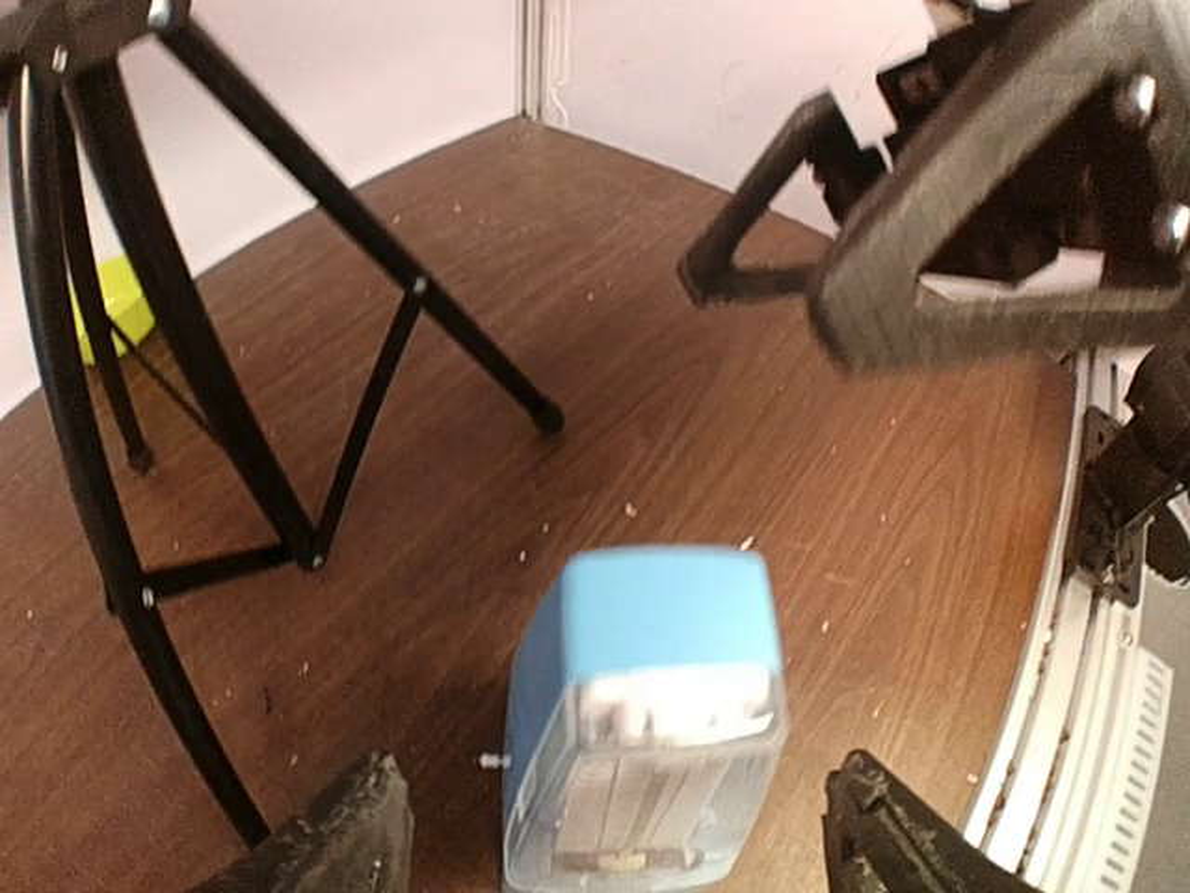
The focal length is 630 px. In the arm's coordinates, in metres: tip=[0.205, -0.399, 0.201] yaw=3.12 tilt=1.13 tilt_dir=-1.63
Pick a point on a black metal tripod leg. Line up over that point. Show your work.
Black metal tripod leg: at (97, 497)
Going straight down, the gripper lands at: (614, 796)
Error right in the image ≈ -0.140 m
Error up in the image ≈ 0.056 m
Image right, in the arm's axes = (cos(yaw), sin(yaw)) = (cos(3.12), sin(3.12)) = (-1.000, 0.022)
Image up, in the arm's axes = (-sin(yaw), cos(yaw)) = (-0.022, -1.000)
Move = error right × image right + error up × image up = -0.140 × (-1.000, 0.022) + 0.056 × (-0.022, -1.000) = (0.139, -0.059) m
Goal = tip + move = (0.205, -0.399) + (0.139, -0.059) = (0.344, -0.458) m
Distance to move = √(0.139² + (-0.059)²) = 0.151 m
Already lined up (within 0.02 m)? 0.151 ≥ 0.02, so no
